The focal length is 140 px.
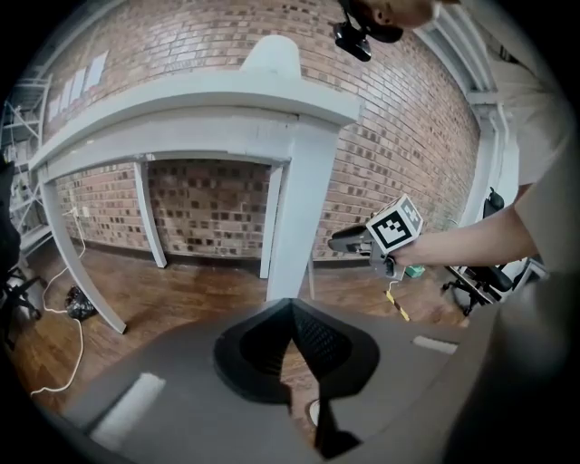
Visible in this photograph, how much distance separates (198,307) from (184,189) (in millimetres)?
633

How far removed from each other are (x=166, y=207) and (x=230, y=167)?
0.463 m

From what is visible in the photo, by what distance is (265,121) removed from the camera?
11.9 cm

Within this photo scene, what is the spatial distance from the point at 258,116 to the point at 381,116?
3.237 ft

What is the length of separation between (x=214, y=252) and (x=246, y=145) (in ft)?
2.812

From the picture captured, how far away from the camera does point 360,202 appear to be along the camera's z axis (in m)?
0.857

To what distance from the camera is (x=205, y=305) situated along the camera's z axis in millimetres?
604

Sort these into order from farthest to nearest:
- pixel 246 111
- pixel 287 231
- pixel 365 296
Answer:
pixel 365 296, pixel 287 231, pixel 246 111

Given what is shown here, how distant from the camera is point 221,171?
2.058ft

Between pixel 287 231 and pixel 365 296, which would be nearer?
pixel 287 231

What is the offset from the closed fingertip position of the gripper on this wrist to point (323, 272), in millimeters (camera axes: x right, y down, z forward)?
(258, 265, 906)

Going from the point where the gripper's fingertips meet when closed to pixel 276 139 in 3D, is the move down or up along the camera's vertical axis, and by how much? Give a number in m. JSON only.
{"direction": "up", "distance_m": 0.151}

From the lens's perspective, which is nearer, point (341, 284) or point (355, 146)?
point (355, 146)

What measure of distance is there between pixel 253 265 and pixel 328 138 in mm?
903

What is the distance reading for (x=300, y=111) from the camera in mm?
114

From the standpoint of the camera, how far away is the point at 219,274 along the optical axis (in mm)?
826

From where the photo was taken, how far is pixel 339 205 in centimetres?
83.8

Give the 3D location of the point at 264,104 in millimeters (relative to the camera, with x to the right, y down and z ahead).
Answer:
(-25, -124, 105)

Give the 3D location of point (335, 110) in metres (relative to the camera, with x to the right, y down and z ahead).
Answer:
(0.043, -0.114, 0.100)

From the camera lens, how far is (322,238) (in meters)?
0.927

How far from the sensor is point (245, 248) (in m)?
0.854

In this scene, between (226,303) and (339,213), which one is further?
(339,213)

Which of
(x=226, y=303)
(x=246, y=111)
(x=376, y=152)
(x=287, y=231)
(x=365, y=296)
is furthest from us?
(x=365, y=296)

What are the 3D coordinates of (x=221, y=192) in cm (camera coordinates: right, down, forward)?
(-36.2, -20.6, 67.4)

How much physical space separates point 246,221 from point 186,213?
36.5 centimetres

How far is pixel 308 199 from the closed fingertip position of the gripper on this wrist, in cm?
10.7

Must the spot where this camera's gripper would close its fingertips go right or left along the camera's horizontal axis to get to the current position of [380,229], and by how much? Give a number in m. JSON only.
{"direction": "right", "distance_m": 0.144}
